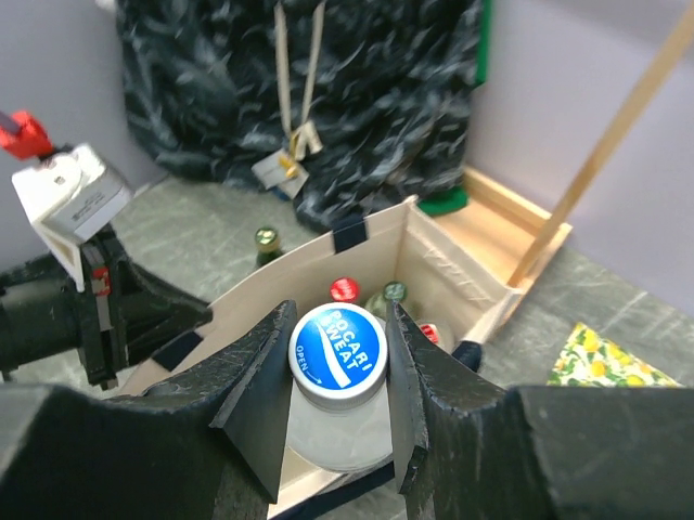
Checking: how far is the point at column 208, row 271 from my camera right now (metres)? 0.675
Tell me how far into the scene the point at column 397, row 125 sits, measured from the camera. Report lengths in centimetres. 63.9
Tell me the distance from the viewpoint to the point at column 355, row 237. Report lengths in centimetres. 42.7
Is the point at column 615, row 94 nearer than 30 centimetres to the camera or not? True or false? False
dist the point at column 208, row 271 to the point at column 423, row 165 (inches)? 15.0
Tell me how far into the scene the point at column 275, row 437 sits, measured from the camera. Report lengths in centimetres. 10.8
